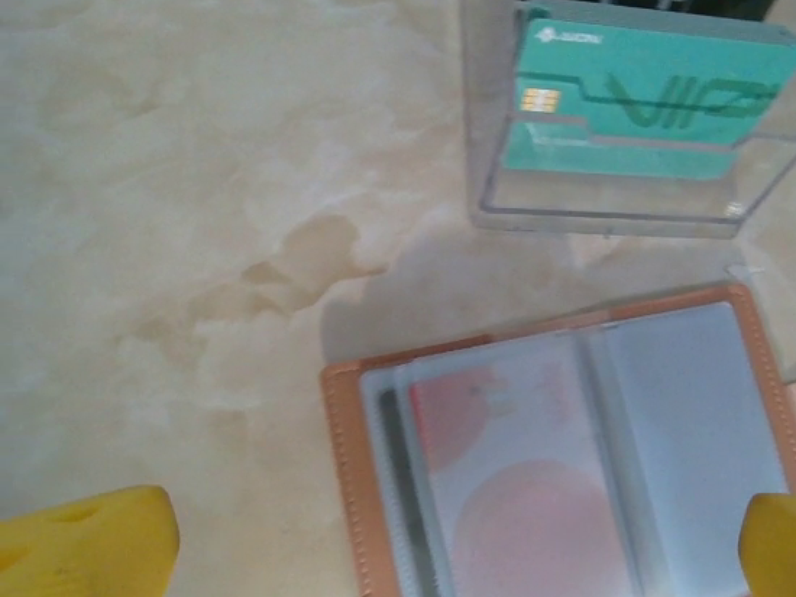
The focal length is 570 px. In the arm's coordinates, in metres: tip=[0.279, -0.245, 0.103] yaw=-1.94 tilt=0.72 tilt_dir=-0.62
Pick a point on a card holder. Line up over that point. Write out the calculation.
Card holder: pixel (521, 489)
Spot straight below the gripper: (399, 489)
Error right in the picture ≈ 0.037 m
Error up in the picture ≈ 0.001 m
Picture right, in the arm's axes = (cos(yaw), sin(yaw)) = (cos(-1.94), sin(-1.94)) = (-0.361, -0.933)
Picture up, in the arm's axes = (-sin(yaw), cos(yaw)) = (0.933, -0.361)
Move = error right × picture right + error up × picture up = 0.037 × (-0.361, -0.933) + 0.001 × (0.933, -0.361) = (-0.012, -0.035) m
New position = tip + move = (0.279, -0.245) + (-0.012, -0.035) = (0.267, -0.280) m
Length of the move = √((-0.012)² + (-0.035)²) = 0.037 m
Lined up before moving (within 0.02 m)? 0.037 ≥ 0.02, so no
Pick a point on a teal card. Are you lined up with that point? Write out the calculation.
Teal card: pixel (651, 90)
Spot straight below the gripper: (399, 489)
Error right in the picture ≈ 0.072 m
Error up in the picture ≈ 0.123 m
Picture right, in the arm's axes = (cos(yaw), sin(yaw)) = (cos(-1.94), sin(-1.94)) = (-0.361, -0.933)
Picture up, in the arm's axes = (-sin(yaw), cos(yaw)) = (0.933, -0.361)
Move = error right × picture right + error up × picture up = 0.072 × (-0.361, -0.933) + 0.123 × (0.933, -0.361) = (0.089, -0.112) m
New position = tip + move = (0.279, -0.245) + (0.089, -0.112) = (0.368, -0.357) m
Length of the move = √(0.089² + (-0.112)²) = 0.143 m
Lined up (within 0.02 m)? 0.143 ≥ 0.02, so no
